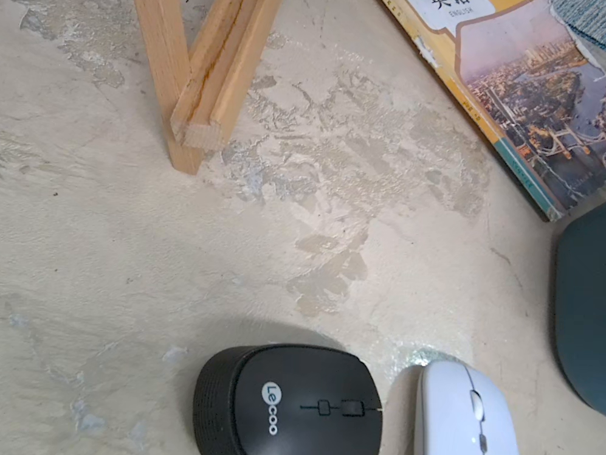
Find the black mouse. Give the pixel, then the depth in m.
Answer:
[287,412], 0.175 m

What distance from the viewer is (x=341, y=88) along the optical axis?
0.323 m

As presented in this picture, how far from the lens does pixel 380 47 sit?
0.362 metres

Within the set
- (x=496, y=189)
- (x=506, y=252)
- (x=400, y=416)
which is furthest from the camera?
(x=496, y=189)

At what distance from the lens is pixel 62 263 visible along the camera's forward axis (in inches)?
7.41

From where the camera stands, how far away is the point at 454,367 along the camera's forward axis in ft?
0.777

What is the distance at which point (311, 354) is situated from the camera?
0.194 meters

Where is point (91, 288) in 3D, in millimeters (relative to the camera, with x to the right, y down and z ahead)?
(-106, 28, 189)

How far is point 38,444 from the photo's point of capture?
0.153 meters

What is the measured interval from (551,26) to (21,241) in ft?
1.609

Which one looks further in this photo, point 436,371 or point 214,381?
point 436,371

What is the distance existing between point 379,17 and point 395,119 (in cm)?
10.5

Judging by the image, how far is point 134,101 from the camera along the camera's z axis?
0.804 feet

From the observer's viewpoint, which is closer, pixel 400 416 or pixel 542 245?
pixel 400 416

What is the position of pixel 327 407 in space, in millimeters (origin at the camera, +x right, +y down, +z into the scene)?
(10, 78, 185)

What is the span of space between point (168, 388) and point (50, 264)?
0.267 ft

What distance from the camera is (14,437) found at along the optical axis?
15.1 centimetres

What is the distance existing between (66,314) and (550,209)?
33.2 cm
